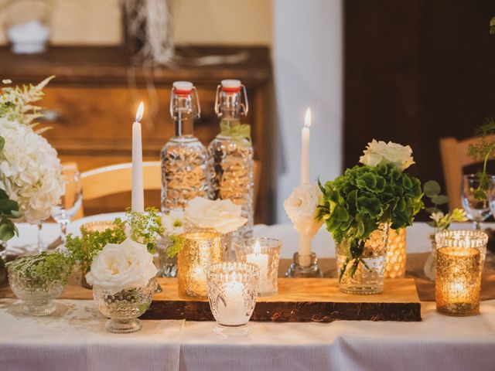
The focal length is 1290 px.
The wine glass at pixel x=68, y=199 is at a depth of 240 cm.
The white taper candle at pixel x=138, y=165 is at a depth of 209 cm.
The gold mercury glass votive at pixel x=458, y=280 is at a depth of 202 cm.
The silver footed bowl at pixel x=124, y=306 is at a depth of 195 cm.
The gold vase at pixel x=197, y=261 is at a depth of 204 cm.
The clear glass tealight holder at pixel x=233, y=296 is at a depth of 195 cm.
